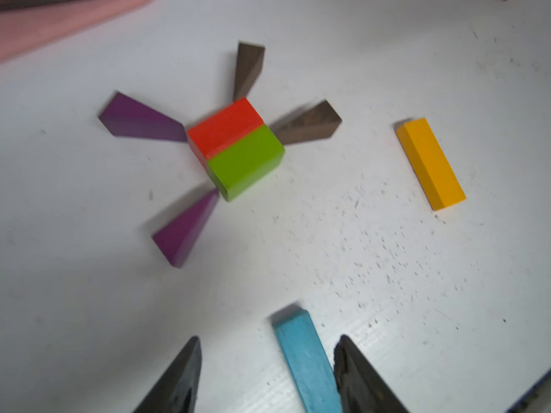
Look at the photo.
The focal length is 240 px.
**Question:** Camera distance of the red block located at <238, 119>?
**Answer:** 20.4 centimetres

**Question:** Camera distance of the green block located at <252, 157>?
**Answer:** 19.8 centimetres

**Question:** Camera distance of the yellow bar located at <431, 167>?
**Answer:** 24.2 centimetres

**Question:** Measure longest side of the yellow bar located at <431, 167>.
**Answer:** 8.9 centimetres

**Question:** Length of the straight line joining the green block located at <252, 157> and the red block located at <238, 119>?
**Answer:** 3.4 centimetres

